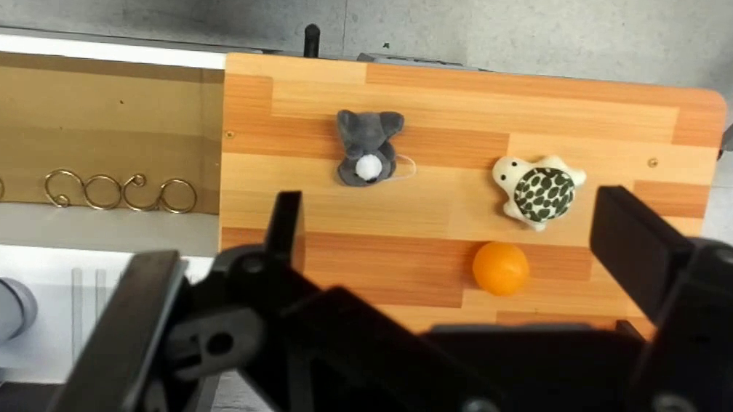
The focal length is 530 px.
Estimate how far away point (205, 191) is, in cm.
53.3
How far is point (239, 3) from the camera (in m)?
0.947
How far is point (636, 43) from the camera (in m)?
1.009
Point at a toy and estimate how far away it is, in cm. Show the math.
Position in the image: (540, 184)
Opposite edges: (495, 165), (568, 206)
Apparent size = √((568 − 495)² + (206 − 165)²) = 84 px
True size ≈ 6.4 cm
Distance from the camera = focal length × true size ÷ apparent size = 530 × 6.4 ÷ 84 = 40.4 cm
